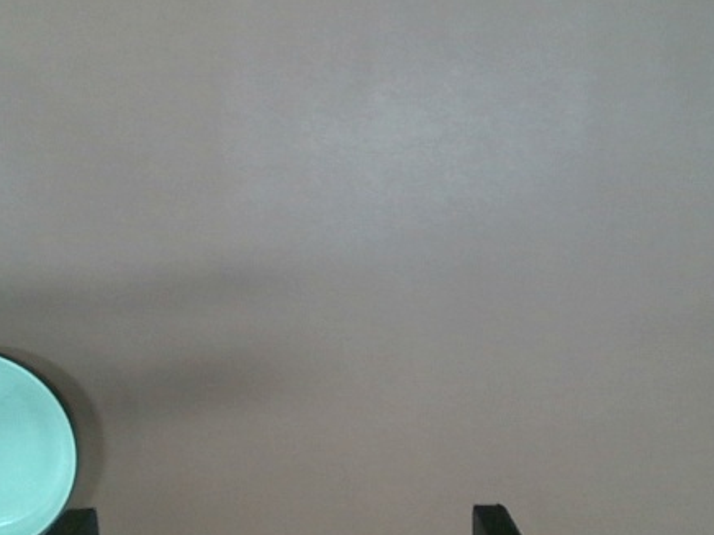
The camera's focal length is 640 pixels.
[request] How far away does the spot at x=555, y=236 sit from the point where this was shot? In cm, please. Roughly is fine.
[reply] Approx. 60 centimeters.
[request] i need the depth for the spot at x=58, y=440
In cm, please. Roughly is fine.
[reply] Approx. 58 centimeters.
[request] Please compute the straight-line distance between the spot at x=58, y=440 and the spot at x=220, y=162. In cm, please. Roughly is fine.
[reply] Approx. 30 centimeters.
